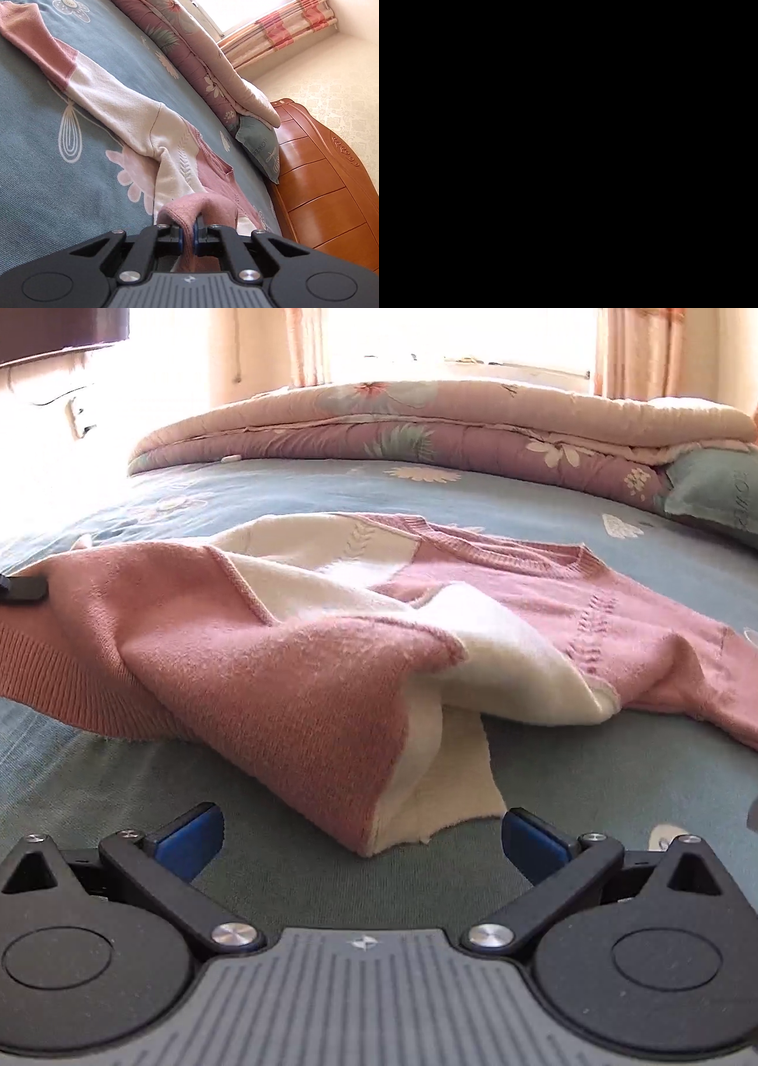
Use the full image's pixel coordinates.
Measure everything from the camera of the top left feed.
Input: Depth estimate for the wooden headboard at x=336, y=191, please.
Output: 91.6 cm.
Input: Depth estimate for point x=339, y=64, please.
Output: 166.3 cm.
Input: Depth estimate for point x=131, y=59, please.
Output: 46.8 cm.
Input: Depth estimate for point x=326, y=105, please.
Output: 149.9 cm.
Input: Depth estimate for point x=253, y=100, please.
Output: 106.7 cm.
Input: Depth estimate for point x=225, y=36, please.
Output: 221.6 cm.
